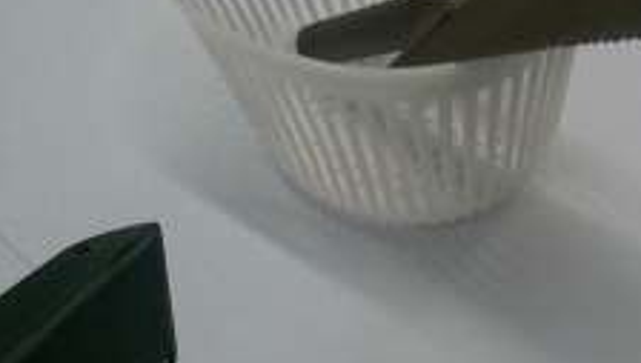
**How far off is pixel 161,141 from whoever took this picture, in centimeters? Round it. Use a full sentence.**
From where the picture was taken, pixel 161,141 is about 29 cm away.

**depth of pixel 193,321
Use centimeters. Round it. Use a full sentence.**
The photo places pixel 193,321 at a depth of 24 cm.

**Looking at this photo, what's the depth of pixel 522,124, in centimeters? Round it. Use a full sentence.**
The distance between the lens and pixel 522,124 is 19 cm.

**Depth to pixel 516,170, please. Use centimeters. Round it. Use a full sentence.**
From the viewpoint of this photo, pixel 516,170 is 22 cm away.

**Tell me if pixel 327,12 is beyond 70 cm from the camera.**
No

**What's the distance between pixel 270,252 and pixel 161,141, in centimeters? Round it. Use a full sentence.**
A straight line from pixel 270,252 to pixel 161,141 would be 8 cm long.

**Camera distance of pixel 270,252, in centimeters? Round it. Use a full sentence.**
Along the camera's viewing axis, pixel 270,252 is 25 cm out.

